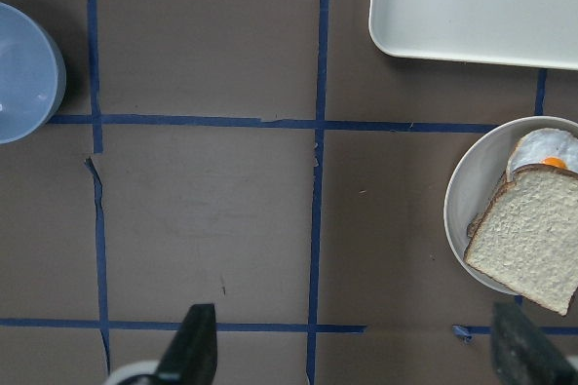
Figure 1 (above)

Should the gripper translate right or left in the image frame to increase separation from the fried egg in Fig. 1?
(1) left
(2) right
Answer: 1
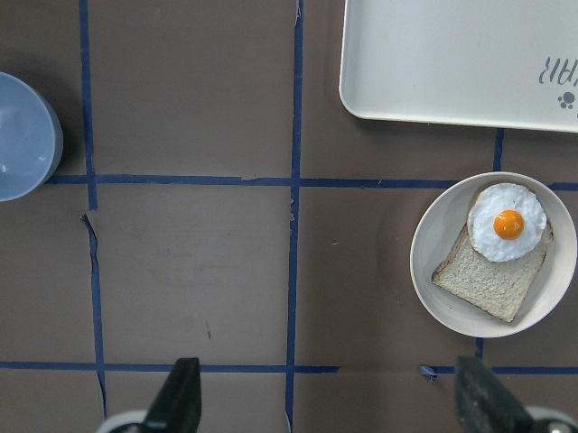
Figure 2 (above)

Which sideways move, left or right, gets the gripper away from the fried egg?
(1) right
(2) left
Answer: 2
